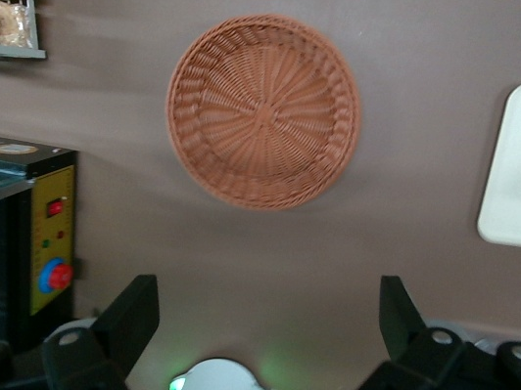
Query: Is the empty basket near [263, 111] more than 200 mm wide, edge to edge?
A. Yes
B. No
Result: A.
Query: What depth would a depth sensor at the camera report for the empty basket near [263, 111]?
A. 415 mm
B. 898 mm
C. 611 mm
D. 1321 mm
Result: C.
